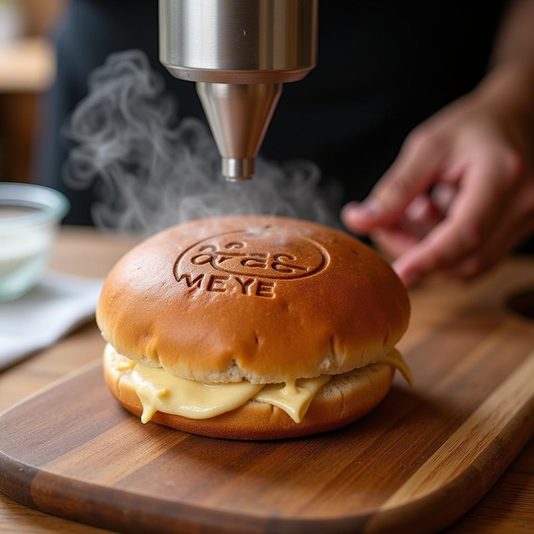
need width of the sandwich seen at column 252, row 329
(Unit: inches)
4.4 in.
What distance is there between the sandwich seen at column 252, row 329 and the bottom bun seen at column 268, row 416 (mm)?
33 mm.
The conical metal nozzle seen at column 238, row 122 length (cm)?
3.6 cm.
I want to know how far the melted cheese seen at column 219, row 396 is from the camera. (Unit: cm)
40.8 cm.
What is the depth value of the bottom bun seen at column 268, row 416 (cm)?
41.1 cm.
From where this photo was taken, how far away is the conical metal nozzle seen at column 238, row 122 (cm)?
41.3 cm.
